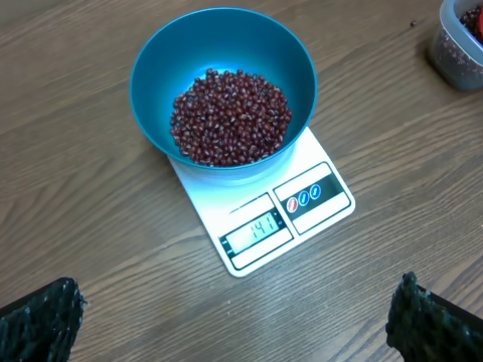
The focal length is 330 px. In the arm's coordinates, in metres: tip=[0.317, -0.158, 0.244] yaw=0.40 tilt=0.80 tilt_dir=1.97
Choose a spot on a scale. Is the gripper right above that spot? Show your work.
Scale: at (321, 205)
Going straight down, the gripper lands at: (237, 298)
Offset right in the image ≈ 0.087 m
Offset up in the image ≈ 0.093 m
Image right, in the arm's axes = (cos(yaw), sin(yaw)) = (cos(0.40), sin(0.40)) = (0.921, 0.389)
Image up, in the arm's axes = (-sin(yaw), cos(yaw)) = (-0.389, 0.921)
Move = offset right × image right + offset up × image up = 0.087 × (0.921, 0.389) + 0.093 × (-0.389, 0.921) = (0.044, 0.119) m
Target = tip + move = (0.317, -0.158) + (0.044, 0.119) = (0.361, -0.039) m
Length of the move = √(0.044² + 0.119²) = 0.127 m
Lined up (within 0.02 m)? 0.127 ≥ 0.02, so no
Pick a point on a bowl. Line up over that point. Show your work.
Bowl: at (154, 81)
Going straight down, the gripper lands at: (237, 298)
Offset right in the image ≈ -0.086 m
Offset up in the image ≈ 0.200 m
Image right, in the arm's axes = (cos(yaw), sin(yaw)) = (cos(0.40), sin(0.40)) = (0.921, 0.389)
Image up, in the arm's axes = (-sin(yaw), cos(yaw)) = (-0.389, 0.921)
Move = offset right × image right + offset up × image up = -0.086 × (0.921, 0.389) + 0.200 × (-0.389, 0.921) = (-0.157, 0.151) m
Target = tip + move = (0.317, -0.158) + (-0.157, 0.151) = (0.160, -0.007) m
Length of the move = √((-0.157)² + 0.151²) = 0.218 m
Lined up already (within 0.02 m)? 0.218 ≥ 0.02, so no
